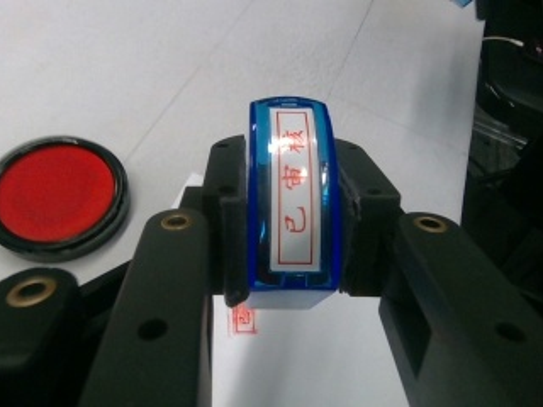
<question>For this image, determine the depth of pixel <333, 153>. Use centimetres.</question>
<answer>9.9 cm.</answer>
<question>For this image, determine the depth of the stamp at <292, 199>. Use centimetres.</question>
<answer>9.4 cm.</answer>
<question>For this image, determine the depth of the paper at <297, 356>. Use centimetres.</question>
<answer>17.5 cm.</answer>
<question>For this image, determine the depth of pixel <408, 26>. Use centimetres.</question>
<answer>33.3 cm.</answer>
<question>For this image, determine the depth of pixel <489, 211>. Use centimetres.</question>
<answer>30.7 cm.</answer>
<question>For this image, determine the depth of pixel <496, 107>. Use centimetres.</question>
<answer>71.0 cm.</answer>
